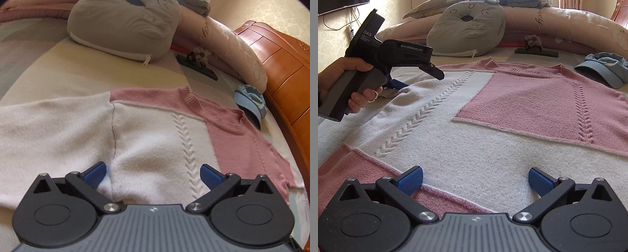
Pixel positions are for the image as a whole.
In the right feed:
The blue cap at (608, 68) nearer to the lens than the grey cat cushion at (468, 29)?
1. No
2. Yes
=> 2
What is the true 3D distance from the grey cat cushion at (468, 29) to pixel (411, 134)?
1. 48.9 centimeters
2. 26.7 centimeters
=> 1
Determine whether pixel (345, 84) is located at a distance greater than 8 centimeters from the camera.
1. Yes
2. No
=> 1
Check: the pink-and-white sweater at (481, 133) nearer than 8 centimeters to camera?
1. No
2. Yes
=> 1
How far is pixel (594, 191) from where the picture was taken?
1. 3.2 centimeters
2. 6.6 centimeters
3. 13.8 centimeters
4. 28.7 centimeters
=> 2
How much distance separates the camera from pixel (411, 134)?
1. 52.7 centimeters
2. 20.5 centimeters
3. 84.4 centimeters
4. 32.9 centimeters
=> 2
